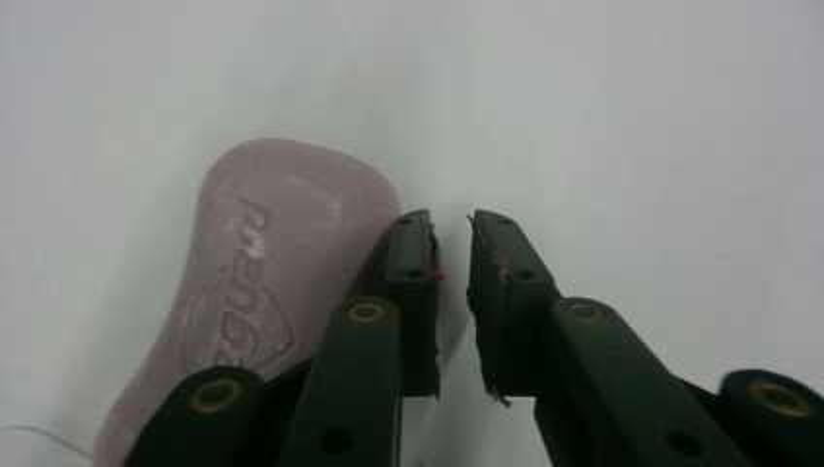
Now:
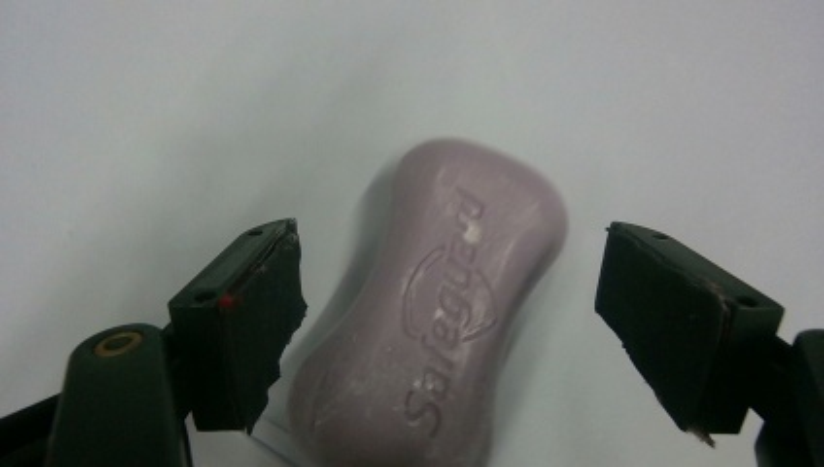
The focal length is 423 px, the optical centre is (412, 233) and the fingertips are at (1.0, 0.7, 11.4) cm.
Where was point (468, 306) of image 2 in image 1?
[254, 330]
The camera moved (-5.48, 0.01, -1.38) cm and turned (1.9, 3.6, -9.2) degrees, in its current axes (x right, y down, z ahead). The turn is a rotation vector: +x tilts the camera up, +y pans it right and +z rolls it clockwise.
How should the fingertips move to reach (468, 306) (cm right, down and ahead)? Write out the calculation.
Match in image 1: (254, 330)
Lens distortion: small
Corrected for the turn = (254, 330) rotated by (-1.9, -3.6, 9.2) degrees = (206, 318)
Shift in x = 206 − 468 = -262 px
Pixels from centre = 206 − 412 = -206 px
Depth = (focal length × move right − pixels from centre × move ahead) / shift = (423 × (-5.48) − (-206) × (-1.38)) / (-262) = (-2318.04 − 284.28) / (-262) = -2602.32 / (-262) = 9.9 cm
Right of the camera = (x − centre x) × depth / focal length = (468 − 412) × 9.9 / 423 = 1.3 cm
Down from the camera = (y − centre y) × depth / focal length = (306 − 233) × 9.9 / 423 = 1.7 cm
Offset = (right, down, depth) − fingertips = (1.3, 1.7, 9.9) − (1.0, 0.7, 11.4) = (0.3, 1.0, -1.5) cm
Between the fingers? yes
